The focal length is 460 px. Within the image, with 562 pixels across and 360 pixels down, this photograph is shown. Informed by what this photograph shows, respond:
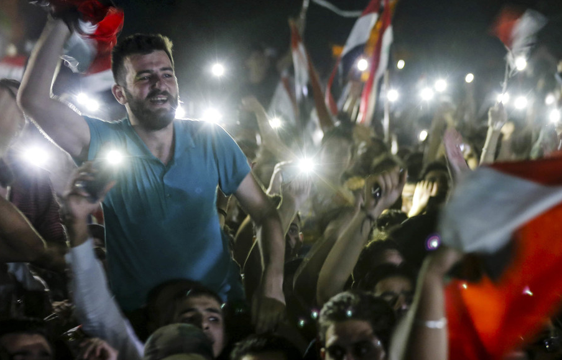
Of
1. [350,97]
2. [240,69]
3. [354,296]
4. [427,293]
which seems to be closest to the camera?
[427,293]

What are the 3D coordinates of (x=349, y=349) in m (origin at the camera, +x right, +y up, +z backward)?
(0.29, -0.72, -1.98)

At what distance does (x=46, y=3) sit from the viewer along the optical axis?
2.17 meters

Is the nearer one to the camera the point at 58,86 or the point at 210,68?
the point at 58,86

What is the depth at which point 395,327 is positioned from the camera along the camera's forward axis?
199 centimetres

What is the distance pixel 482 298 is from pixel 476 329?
0.14 m

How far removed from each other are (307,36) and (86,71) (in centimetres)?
505

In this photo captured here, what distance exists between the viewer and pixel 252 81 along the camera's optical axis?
208 inches

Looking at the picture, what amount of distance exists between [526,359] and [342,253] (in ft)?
3.21

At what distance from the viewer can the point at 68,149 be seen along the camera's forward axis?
2146mm

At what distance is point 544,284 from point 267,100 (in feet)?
15.1

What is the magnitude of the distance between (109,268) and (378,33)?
14.5 feet

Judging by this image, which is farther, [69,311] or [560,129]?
[560,129]

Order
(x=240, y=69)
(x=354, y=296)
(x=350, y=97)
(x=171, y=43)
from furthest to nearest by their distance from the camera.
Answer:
(x=350, y=97) → (x=240, y=69) → (x=171, y=43) → (x=354, y=296)

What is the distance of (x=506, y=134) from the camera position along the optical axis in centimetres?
473

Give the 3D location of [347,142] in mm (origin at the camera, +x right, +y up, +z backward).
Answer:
(582, 331, -4070)

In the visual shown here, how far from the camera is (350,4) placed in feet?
25.1

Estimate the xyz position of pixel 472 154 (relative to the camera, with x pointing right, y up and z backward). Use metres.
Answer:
(1.85, 0.25, -4.48)

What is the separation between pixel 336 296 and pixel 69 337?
1.25m

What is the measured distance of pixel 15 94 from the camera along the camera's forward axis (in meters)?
2.65

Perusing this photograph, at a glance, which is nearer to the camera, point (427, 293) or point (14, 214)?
point (427, 293)

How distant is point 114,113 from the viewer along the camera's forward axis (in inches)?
113

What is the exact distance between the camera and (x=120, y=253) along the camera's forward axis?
7.53 feet
